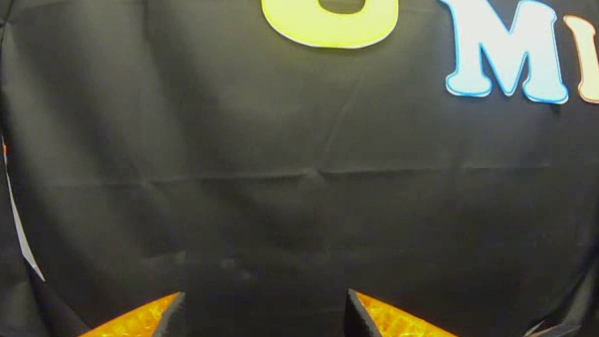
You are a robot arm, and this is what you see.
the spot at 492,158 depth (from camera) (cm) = 65.8
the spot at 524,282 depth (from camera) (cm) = 74.6
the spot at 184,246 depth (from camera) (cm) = 58.1
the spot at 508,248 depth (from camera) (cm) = 71.3
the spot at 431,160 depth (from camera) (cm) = 65.3
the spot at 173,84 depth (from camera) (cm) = 52.3
